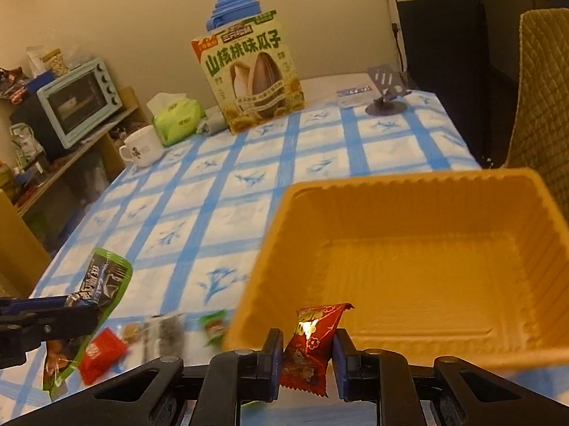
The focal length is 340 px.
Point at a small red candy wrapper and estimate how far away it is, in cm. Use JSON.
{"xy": [310, 345], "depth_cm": 13.3}
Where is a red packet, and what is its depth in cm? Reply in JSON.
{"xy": [101, 350], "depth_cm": 32.2}
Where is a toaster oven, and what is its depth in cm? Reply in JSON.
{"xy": [77, 101], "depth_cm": 113.4}
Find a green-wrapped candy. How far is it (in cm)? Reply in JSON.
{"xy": [214, 326], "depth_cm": 32.3}
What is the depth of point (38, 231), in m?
1.146
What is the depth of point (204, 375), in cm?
8.4
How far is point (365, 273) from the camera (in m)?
0.342
